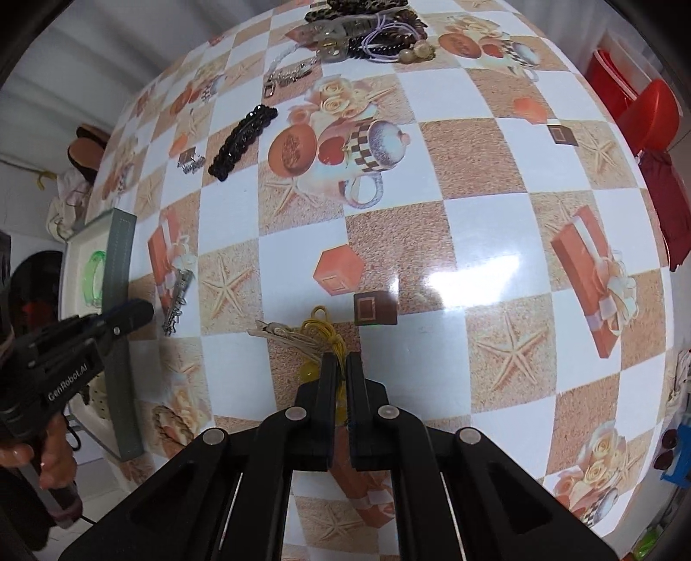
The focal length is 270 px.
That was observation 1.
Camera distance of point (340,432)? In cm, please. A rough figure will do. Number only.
16
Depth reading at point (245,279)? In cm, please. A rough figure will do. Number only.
19
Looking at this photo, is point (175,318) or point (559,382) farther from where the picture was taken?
point (175,318)
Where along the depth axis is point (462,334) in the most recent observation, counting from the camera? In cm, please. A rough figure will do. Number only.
14
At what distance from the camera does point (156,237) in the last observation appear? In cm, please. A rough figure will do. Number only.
22
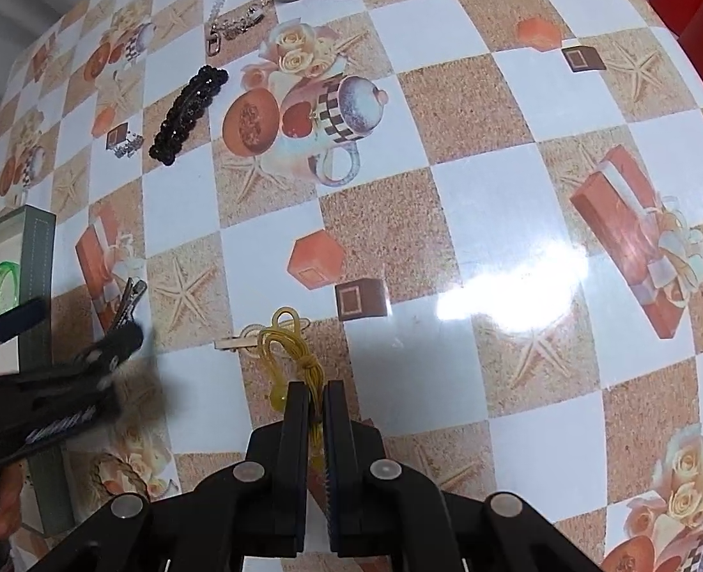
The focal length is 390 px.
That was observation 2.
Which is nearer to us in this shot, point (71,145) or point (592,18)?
point (592,18)
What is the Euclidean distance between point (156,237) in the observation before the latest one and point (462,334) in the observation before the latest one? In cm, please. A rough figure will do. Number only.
28
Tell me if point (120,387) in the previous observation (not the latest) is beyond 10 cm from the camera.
Yes.
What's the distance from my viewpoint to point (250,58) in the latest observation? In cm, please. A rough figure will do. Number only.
25
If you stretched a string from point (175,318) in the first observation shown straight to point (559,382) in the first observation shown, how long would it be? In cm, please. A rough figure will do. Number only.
30
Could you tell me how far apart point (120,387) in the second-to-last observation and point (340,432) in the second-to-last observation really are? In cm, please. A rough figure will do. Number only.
25
